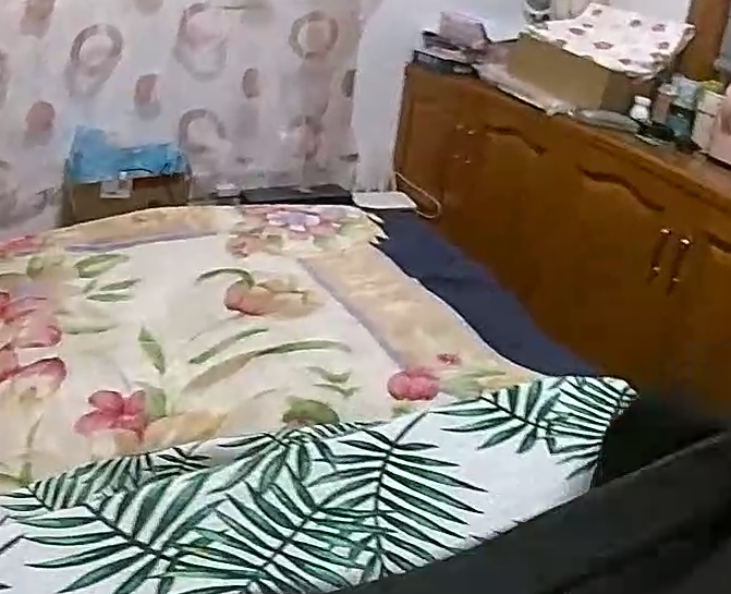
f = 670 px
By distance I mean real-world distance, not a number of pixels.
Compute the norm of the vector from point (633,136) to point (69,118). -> Roughly 1.47 meters in a straight line.
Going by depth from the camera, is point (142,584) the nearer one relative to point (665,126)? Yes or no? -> Yes
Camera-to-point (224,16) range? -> Close to 1.79 meters.
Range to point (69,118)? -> That's 1.72 meters.
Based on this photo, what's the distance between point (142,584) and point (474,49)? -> Estimated: 1.91 meters.
